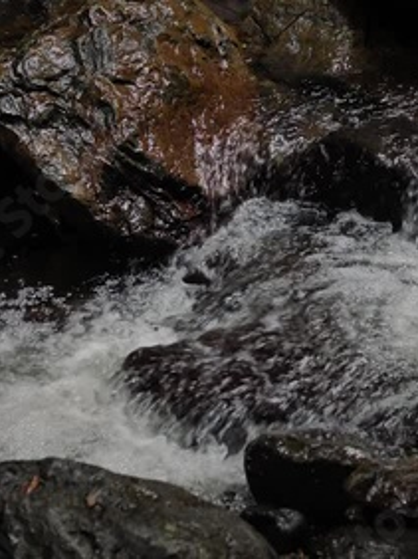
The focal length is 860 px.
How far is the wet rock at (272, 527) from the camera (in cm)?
391.0
